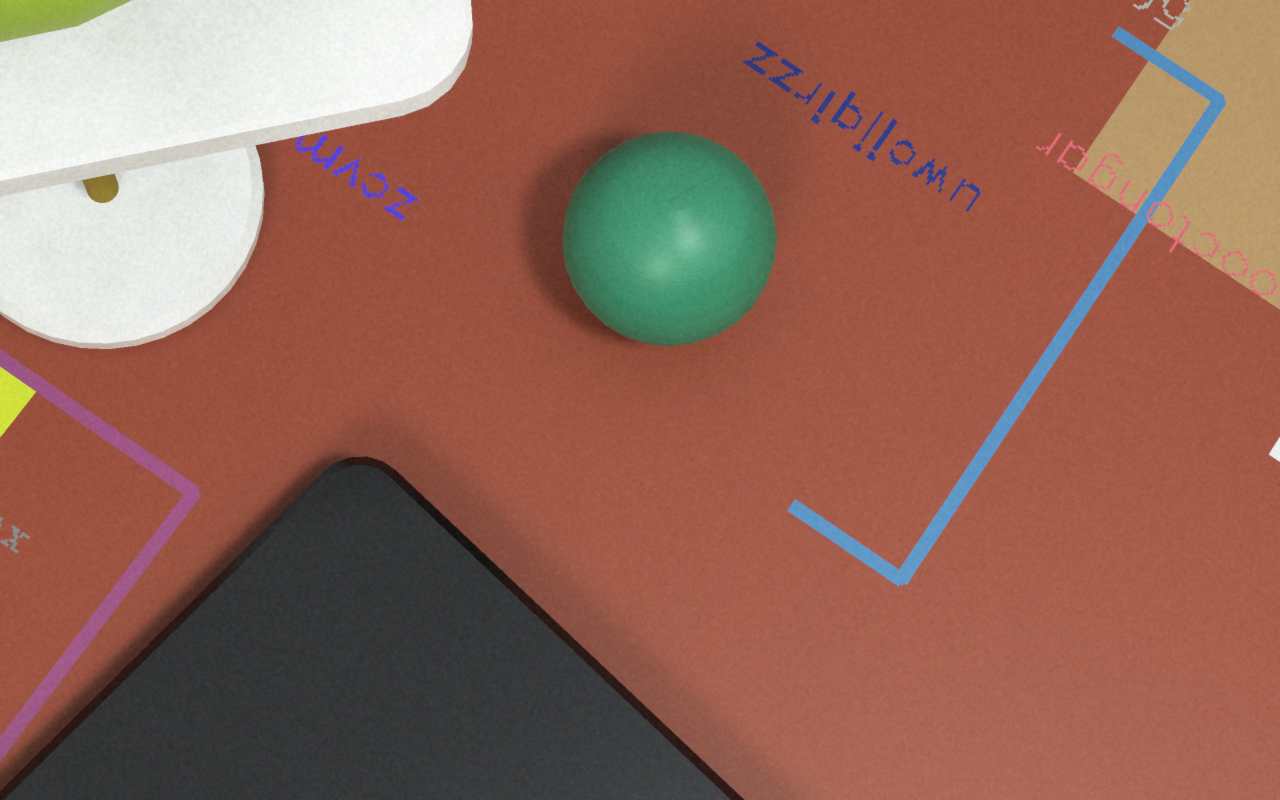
The distance from the camera to the ball at (669, 238) is 18.1 inches.
Measured from the camera, point (517, 694) is 18.2 inches away.
The straight-line distance between the ball at (669, 238) and point (1259, 51) is 5.5 inches.
